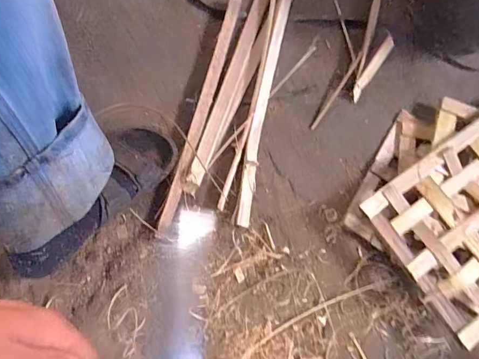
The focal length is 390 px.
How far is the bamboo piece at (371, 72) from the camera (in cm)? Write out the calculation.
Endpoints: (392, 37), (352, 98)
Real span ≈ 12.0 cm
Apparent span = √((392 - 352)² + (98 - 37)²) = 73 px
Distance = focal length · real span / apparent span = 390 · 12.0 / 73 = 64.1 cm
